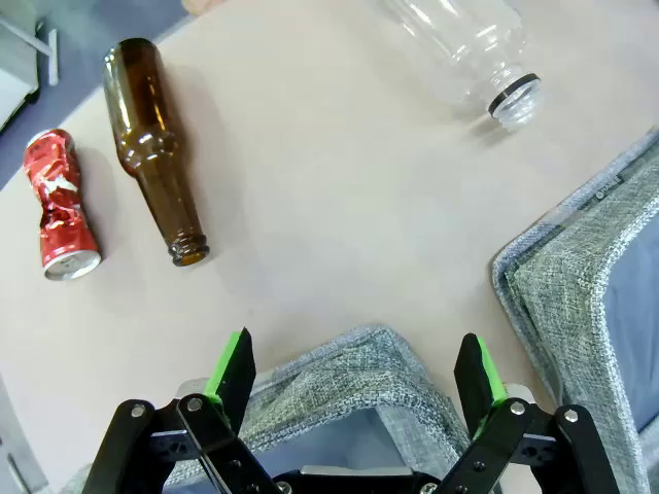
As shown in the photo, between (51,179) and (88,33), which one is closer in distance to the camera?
(51,179)

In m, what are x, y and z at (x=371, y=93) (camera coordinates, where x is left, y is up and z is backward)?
(-0.030, 0.115, -0.251)

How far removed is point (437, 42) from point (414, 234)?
0.152 m

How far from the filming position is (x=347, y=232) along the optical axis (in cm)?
24.6

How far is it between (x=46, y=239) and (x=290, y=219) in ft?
0.629

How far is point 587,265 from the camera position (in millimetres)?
127

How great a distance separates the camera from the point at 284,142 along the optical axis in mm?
258

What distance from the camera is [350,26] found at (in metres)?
0.259

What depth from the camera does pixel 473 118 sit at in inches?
9.40

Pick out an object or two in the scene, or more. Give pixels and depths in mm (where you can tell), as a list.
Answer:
- clear bottle (463, 46)
- crushed red can (61, 206): 239 mm
- BOTTLE bin (340, 376)

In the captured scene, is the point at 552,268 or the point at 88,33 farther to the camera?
the point at 88,33

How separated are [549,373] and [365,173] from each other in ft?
0.596

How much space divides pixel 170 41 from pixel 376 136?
216mm

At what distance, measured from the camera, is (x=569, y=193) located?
225 millimetres

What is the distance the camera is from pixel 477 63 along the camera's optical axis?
0.790ft

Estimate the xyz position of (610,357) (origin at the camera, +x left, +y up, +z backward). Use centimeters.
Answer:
(-10.9, -4.1, -11.2)

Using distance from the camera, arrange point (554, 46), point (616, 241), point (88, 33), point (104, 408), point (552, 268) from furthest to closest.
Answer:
1. point (88, 33)
2. point (104, 408)
3. point (554, 46)
4. point (552, 268)
5. point (616, 241)

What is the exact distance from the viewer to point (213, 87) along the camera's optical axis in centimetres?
27.2
